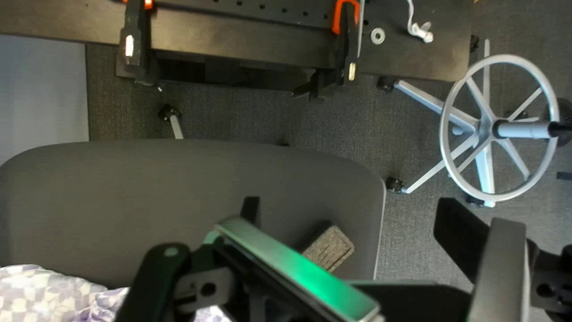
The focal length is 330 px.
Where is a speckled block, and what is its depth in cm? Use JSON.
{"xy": [333, 246], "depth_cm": 43.0}
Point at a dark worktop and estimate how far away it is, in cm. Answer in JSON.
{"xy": [250, 31], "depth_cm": 38.3}
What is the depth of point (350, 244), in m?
0.434
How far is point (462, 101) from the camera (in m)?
1.319
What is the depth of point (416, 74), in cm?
43.8
